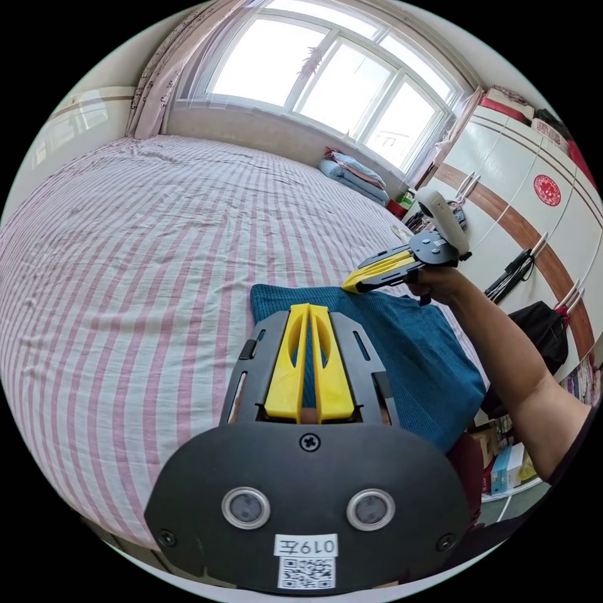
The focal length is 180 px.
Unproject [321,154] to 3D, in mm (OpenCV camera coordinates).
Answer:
(244, -2087, 1955)

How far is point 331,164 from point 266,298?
7.280ft

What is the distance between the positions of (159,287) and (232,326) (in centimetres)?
17.2

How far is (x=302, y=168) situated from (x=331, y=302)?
1795 mm

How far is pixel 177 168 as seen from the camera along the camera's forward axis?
634 millimetres

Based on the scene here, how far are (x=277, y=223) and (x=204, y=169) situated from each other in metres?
0.641

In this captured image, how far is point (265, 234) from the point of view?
52.5 centimetres

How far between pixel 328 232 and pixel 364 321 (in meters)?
0.447

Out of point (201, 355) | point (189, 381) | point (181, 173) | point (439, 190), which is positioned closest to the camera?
point (189, 381)

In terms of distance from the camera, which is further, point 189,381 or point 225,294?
point 225,294

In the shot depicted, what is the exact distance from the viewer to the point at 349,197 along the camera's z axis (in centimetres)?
136.1

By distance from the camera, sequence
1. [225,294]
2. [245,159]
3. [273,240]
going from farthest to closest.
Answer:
[245,159], [273,240], [225,294]

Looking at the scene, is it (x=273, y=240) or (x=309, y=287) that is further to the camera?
(x=273, y=240)

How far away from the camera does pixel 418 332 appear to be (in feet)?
1.599

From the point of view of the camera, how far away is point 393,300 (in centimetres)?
52.4

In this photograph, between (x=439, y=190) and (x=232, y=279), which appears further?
(x=439, y=190)

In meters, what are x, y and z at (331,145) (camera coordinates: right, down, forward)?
(0.388, -2.231, 1.881)

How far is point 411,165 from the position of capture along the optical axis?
2410 millimetres

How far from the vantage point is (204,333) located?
27.2cm

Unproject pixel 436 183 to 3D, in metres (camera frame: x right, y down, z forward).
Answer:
(2.124, -1.914, 1.939)

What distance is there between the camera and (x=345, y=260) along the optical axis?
591 mm

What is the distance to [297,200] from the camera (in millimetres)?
820

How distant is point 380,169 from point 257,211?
280.1 centimetres
